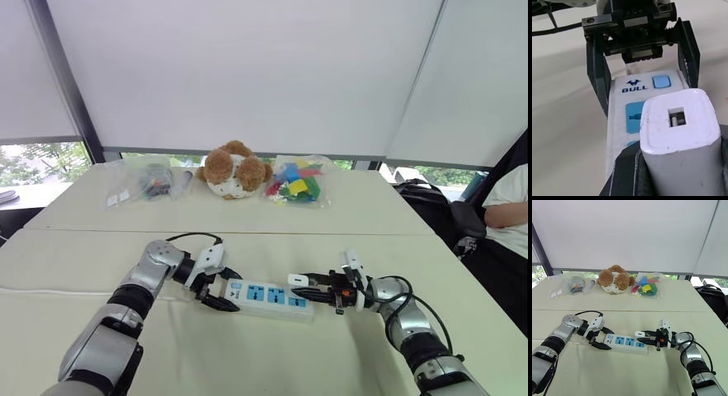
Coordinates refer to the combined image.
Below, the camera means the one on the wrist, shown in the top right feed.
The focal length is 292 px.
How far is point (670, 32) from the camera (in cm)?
24.1
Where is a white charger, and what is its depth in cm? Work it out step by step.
Pixel: (684, 155)
Edges: (655, 182), (722, 168)
Size in the image = √((722 − 655)² + (182 − 168)²) = 68 px
Real size ≈ 1.9 cm
Depth = focal length × real size / size in the image = 292 × 1.9 / 68 = 8.2 cm
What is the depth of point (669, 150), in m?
0.076
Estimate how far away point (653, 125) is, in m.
0.087
